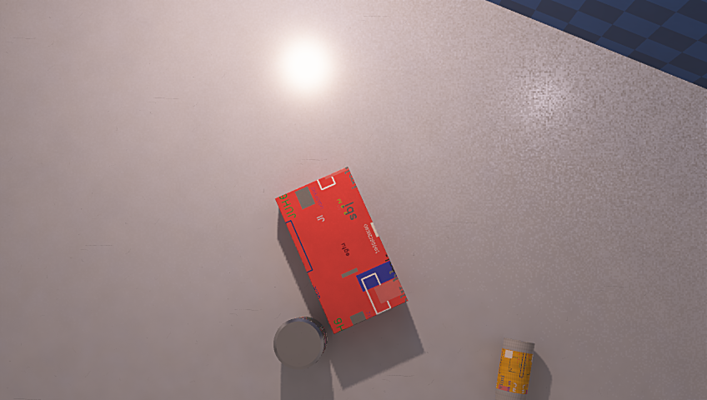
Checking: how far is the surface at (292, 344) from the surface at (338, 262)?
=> approximately 14.0cm
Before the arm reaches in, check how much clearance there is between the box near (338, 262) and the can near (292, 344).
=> approximately 1.1cm
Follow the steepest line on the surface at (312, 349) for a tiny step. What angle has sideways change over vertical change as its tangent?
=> approximately 90 degrees
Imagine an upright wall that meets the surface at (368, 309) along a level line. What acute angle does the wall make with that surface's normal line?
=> approximately 0 degrees
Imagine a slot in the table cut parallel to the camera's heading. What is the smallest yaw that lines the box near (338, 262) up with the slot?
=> approximately 22 degrees
